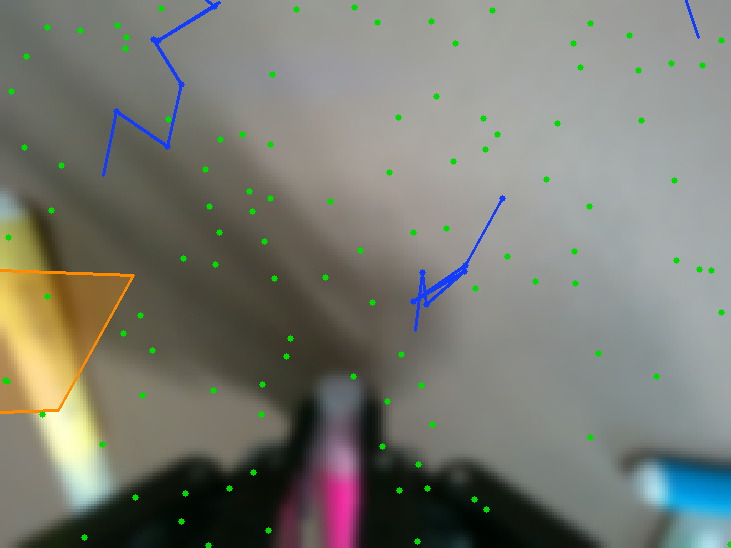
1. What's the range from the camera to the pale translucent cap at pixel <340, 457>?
Looks like 15.3 centimetres.
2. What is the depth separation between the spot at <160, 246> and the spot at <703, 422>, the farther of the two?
Looks like 2.2 centimetres.
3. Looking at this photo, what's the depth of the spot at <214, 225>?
The camera is 12.9 centimetres from the spot at <214, 225>.
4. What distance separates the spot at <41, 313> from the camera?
The spot at <41, 313> sits about 13.6 centimetres away.
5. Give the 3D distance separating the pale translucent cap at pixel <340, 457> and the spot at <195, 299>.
Looks like 7.2 centimetres.
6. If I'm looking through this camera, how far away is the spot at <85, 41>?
Maybe 10.9 centimetres.
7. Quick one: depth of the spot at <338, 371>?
15.1 centimetres.
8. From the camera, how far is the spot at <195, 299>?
It's 14.1 centimetres away.
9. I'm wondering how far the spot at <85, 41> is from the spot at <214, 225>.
About 5.4 centimetres.
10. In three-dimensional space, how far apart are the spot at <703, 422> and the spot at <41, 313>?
Best guess: 22.4 centimetres.
